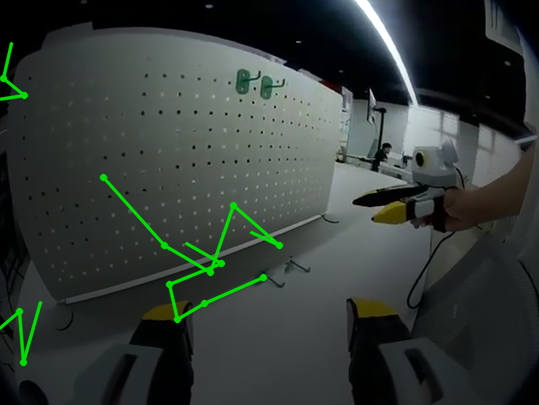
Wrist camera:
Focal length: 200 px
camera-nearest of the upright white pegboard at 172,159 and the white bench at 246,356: white bench
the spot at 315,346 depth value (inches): 7.8
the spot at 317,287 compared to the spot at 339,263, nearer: spot at 317,287
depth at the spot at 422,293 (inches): 10.9
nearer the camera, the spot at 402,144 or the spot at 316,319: spot at 316,319
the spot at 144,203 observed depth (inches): 9.3
